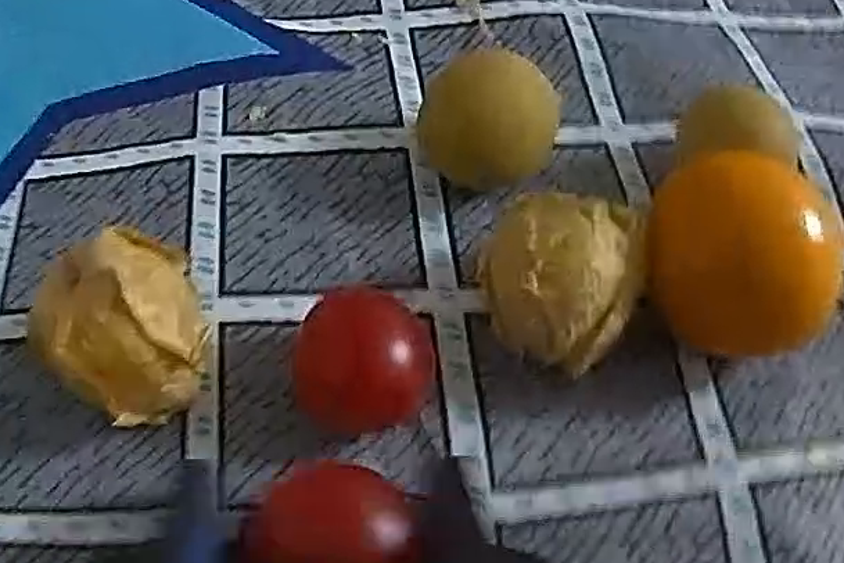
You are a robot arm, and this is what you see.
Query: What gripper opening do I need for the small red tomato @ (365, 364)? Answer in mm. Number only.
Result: 22
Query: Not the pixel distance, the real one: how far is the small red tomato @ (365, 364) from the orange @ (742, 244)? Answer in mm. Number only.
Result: 62
